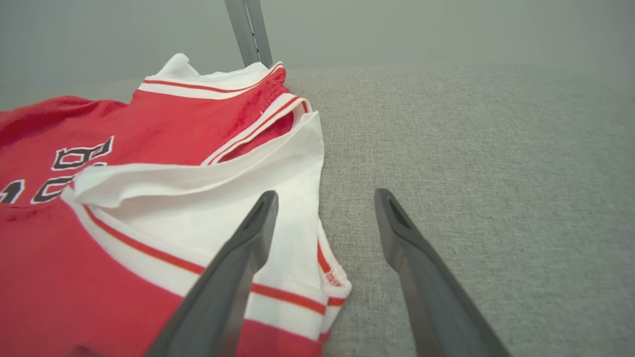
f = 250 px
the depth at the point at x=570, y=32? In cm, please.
50.7
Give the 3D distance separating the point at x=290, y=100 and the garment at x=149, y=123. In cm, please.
12.5
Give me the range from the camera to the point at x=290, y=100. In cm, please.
18.6
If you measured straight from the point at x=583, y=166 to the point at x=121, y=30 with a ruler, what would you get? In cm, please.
84.9
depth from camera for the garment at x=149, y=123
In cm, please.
20.5
